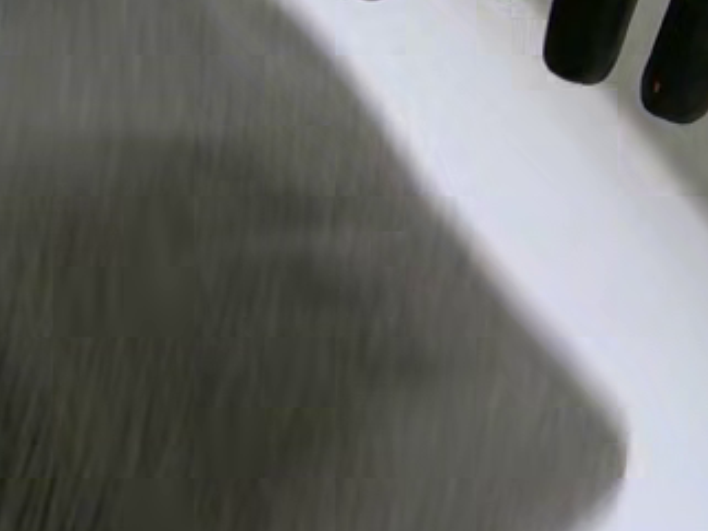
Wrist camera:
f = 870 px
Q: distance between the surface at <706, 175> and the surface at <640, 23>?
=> That's roughly 5 inches.
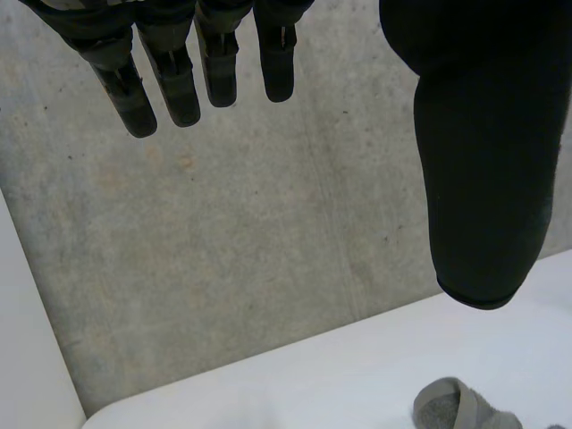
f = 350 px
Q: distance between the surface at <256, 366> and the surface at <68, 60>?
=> That's roughly 26 inches.
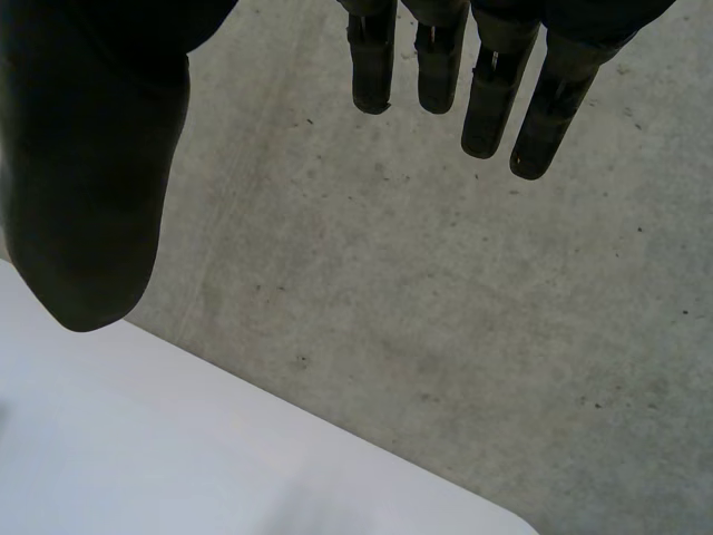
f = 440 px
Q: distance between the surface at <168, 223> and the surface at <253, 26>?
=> That's roughly 13 inches.
